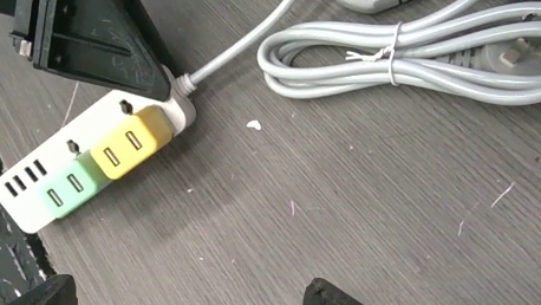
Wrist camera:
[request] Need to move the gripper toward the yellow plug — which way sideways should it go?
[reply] Left.
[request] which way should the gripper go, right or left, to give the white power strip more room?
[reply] Right.
